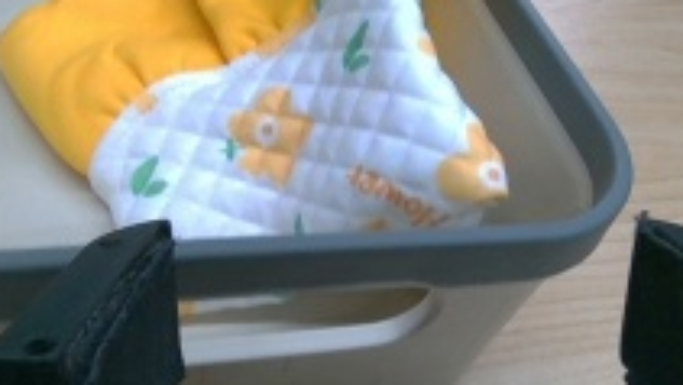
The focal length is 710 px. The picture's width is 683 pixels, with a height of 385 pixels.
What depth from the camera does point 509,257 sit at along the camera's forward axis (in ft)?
0.485

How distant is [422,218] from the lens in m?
0.188

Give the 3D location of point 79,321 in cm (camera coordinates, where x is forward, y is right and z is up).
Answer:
(7.2, -2.7, -1.3)

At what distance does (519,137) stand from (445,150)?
0.036 meters

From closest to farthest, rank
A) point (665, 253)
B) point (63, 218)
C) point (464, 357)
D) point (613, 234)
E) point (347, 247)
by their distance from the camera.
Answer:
point (665, 253) < point (347, 247) < point (464, 357) < point (63, 218) < point (613, 234)

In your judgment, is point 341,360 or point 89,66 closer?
point 341,360

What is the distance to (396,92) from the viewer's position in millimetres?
190

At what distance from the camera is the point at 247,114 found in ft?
0.728

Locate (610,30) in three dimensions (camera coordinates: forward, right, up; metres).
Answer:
(0.409, 0.154, 0.092)

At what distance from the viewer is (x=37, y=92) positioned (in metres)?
0.239

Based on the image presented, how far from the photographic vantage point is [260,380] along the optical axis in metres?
0.171

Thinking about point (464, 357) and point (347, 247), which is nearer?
point (347, 247)

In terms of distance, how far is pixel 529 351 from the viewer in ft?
0.782

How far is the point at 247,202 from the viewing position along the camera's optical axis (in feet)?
0.709

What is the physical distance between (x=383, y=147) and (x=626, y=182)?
6.1 cm

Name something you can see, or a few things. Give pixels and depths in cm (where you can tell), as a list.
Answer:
- grey basket (189,263)
- crumpled yellow-and-white quilted cloth (309,114): 21.3 cm

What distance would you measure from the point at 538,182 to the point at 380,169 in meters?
0.046

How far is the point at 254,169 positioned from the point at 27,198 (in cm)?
8.0
